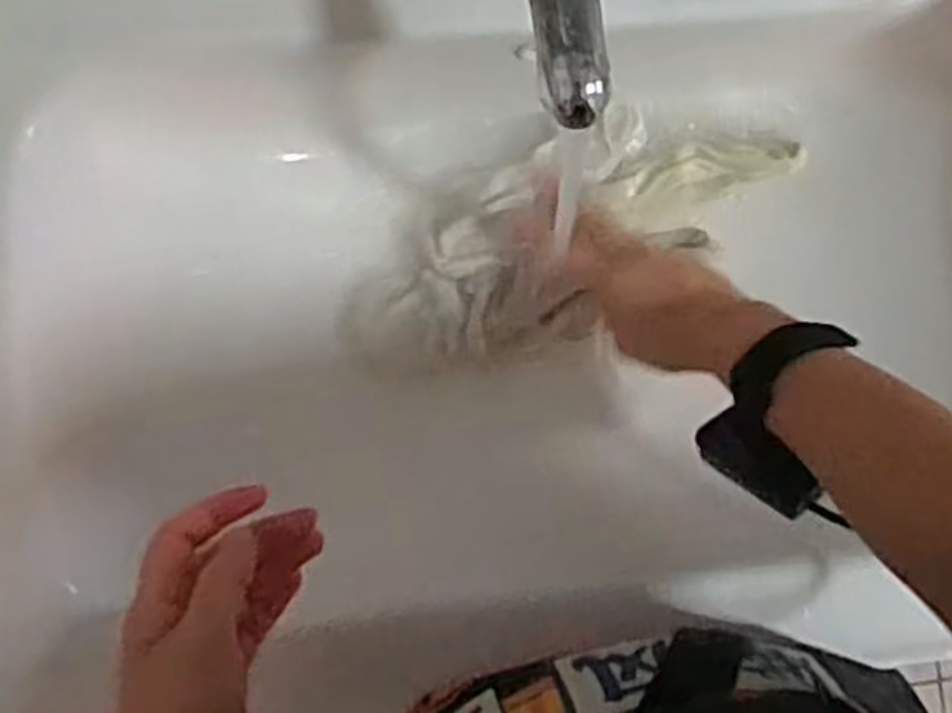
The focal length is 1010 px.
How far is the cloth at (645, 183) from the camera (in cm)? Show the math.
Edge pixels: (348, 339), (787, 134)
Actual size: about 31.6 cm
Size in the image = sqrt((787 - 348)^2 + (339 - 134)^2) = 485 px
Distance = focal length * actual size / size in the image = 1010 * 31.6 / 485 = 65.8 cm
